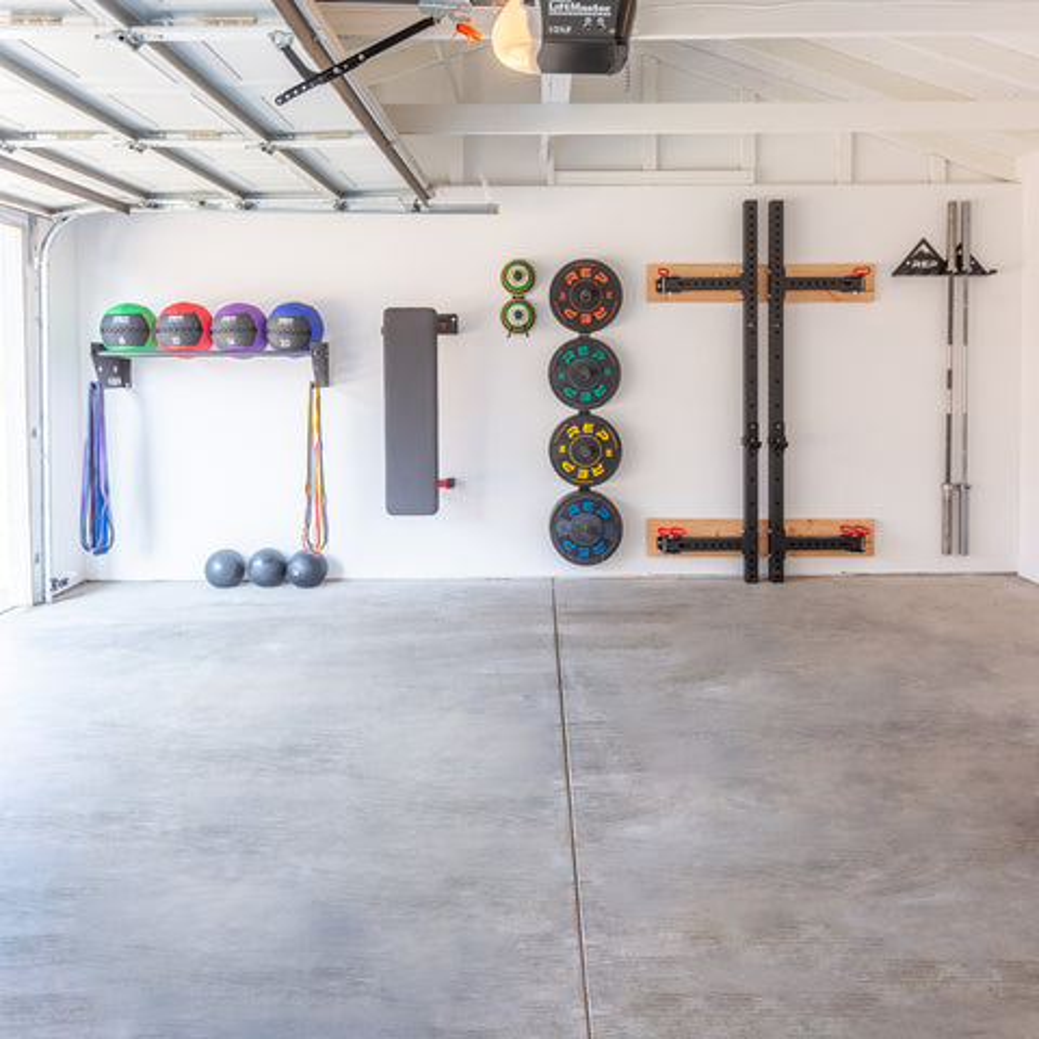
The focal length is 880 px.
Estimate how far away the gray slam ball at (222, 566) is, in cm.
600.8
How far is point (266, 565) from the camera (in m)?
5.99
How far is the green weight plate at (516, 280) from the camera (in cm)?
596.5
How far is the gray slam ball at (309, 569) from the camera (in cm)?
596.5
